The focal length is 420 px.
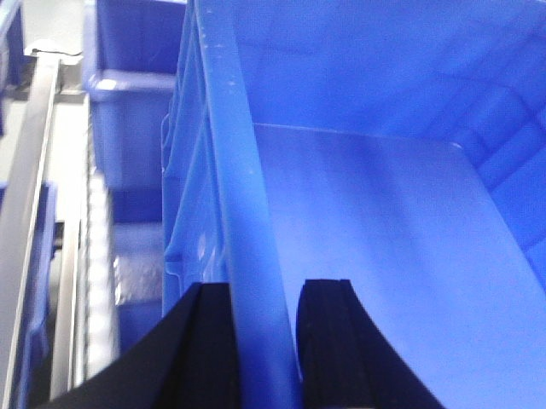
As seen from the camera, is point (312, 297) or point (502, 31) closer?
point (312, 297)

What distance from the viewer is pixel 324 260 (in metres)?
0.309

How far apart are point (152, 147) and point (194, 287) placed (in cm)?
40.9

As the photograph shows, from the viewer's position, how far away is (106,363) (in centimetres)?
41.9

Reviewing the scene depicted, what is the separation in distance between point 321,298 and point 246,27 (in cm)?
22.7

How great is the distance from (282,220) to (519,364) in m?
0.209

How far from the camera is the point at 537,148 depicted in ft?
1.263

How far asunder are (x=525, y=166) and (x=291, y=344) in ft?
1.223

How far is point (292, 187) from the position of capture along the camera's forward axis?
1.158 feet

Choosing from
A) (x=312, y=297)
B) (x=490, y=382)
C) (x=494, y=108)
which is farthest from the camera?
(x=494, y=108)

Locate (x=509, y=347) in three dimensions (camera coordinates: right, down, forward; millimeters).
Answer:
(190, 124, 327)

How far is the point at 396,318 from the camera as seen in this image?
0.317 m

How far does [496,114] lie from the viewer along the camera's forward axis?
396 millimetres

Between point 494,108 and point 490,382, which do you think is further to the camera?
point 494,108

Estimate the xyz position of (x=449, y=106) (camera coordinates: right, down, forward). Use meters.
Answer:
(0.171, -0.074, 0.391)

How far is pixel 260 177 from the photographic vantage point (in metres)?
0.123

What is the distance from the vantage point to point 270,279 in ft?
0.333

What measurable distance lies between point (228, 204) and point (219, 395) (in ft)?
0.158

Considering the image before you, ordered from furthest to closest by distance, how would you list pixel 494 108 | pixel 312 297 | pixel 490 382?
pixel 494 108
pixel 490 382
pixel 312 297

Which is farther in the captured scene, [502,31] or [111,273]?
[111,273]

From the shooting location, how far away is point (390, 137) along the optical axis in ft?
1.308

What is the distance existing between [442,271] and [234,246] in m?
0.300

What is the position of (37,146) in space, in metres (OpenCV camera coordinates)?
(-0.294, -0.052, 0.552)
